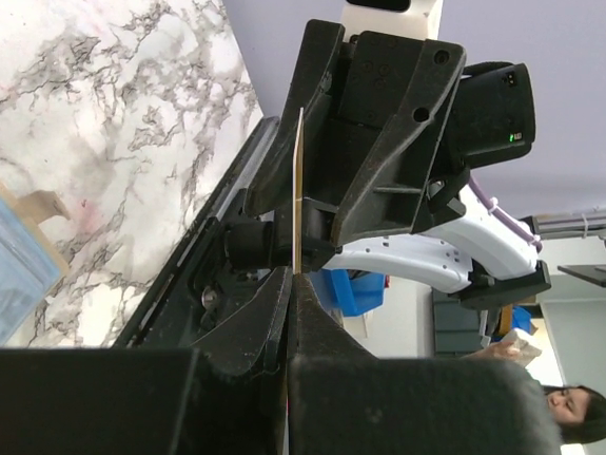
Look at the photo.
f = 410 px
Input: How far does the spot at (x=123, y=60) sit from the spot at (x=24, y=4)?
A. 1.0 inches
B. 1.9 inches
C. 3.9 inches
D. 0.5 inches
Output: C
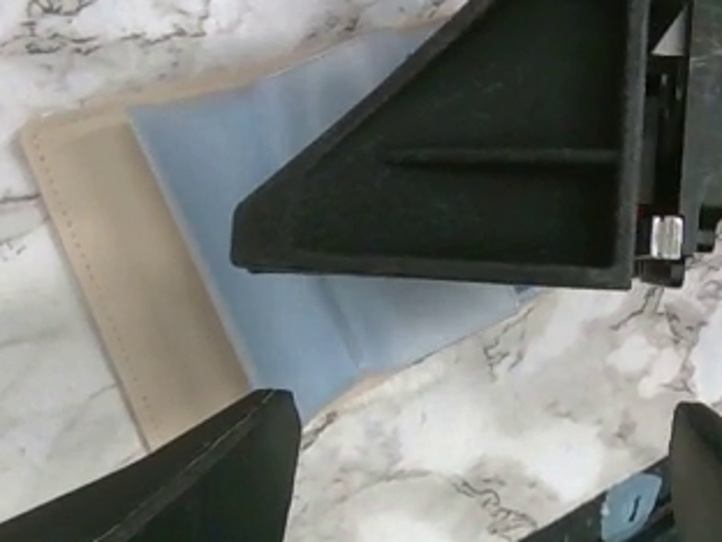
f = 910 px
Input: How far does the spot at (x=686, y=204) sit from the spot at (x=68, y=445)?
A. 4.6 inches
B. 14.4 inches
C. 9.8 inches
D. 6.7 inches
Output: D
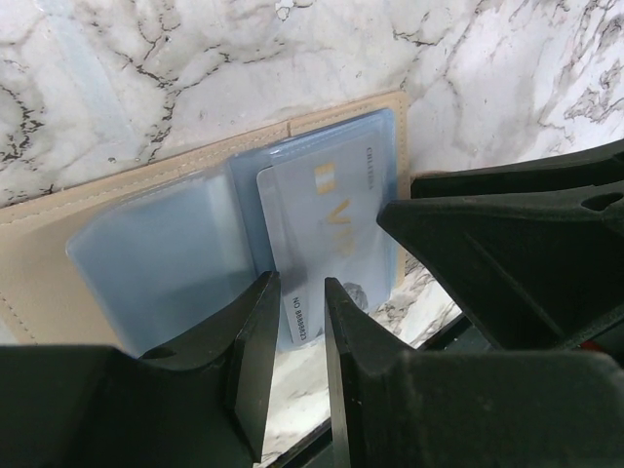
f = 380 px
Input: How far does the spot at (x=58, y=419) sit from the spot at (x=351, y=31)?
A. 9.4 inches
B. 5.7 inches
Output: B
